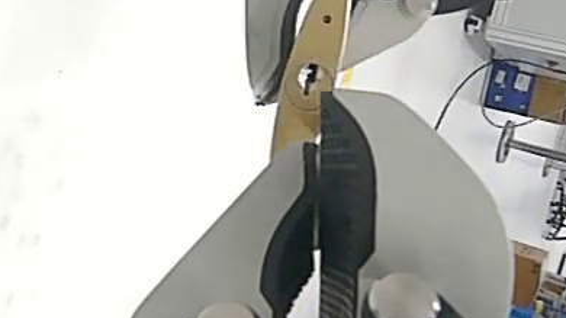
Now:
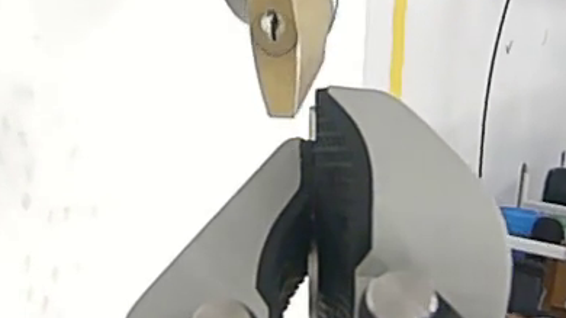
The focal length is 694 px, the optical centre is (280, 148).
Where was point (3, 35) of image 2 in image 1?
[29, 60]
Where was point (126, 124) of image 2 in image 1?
[111, 170]
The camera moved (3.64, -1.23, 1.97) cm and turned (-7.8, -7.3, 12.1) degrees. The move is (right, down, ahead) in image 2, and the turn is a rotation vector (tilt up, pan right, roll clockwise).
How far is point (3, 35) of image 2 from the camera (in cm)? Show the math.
Match in image 1: (29, 60)
Lens distortion: small
With the camera's turn undone = (29, 60) rotated by (7.8, 7.3, -12.1) degrees = (98, 13)
Parallax in x = 98 - 3 = 95 px
Pixels from centre = 98 - 280 = -182 px
Depth = (focal length * move right - pixels from centre * move ahead) / parallax = (694 * 3.64 - (-182) * 1.97) / 95 = (2526.16 - (-358.54)) / 95 = 2884.7 / 95 = 30.4 cm
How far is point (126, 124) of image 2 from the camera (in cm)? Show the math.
Match in image 1: (111, 170)
Lens distortion: small
With the camera's turn undone = (111, 170) rotated by (7.8, 7.3, -12.1) degrees = (200, 102)
Parallax in x = 200 - 126 = 74 px
Pixels from centre = 200 - 280 = -80 px
Depth = (focal length * move right - pixels from centre * move ahead) / parallax = (694 * 3.64 - (-80) * 1.97) / 74 = (2526.16 - (-157.6)) / 74 = 2683.76 / 74 = 36.3 cm
